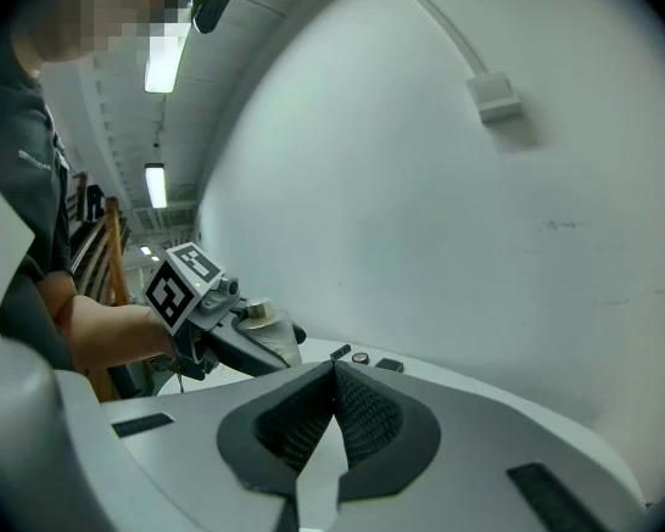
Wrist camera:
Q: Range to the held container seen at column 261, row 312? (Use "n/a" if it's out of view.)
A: 21 centimeters
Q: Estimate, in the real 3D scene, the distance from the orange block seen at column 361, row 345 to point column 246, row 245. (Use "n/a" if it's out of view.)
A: n/a
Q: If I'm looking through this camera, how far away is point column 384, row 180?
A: 45 centimeters
